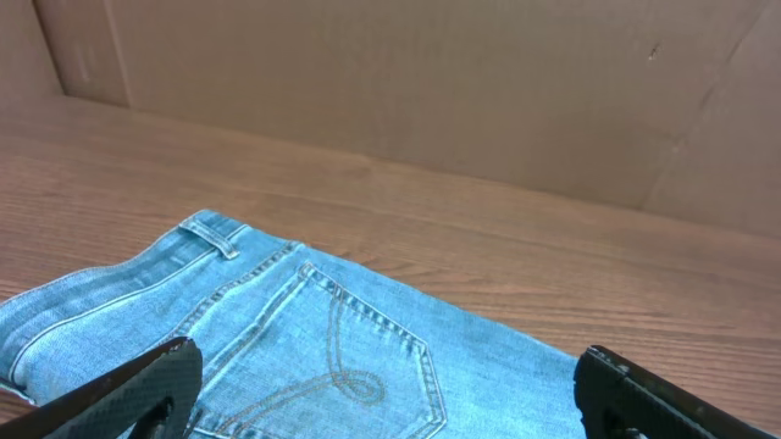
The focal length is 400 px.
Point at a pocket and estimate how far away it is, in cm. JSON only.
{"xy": [323, 373], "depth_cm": 26.2}
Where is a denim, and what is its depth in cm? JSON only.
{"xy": [345, 357], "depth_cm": 27.5}
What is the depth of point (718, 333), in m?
0.393
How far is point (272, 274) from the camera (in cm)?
30.9
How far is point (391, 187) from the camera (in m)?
0.538
